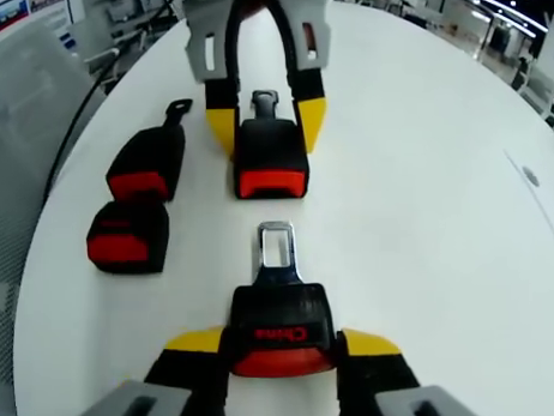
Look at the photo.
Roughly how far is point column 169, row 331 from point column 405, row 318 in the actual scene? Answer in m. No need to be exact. about 0.14m
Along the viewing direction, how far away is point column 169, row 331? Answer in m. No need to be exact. about 0.12m
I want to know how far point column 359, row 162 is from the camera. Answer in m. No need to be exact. about 0.21m
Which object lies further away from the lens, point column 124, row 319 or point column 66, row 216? point column 66, row 216
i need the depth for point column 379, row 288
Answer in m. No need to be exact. about 0.15m
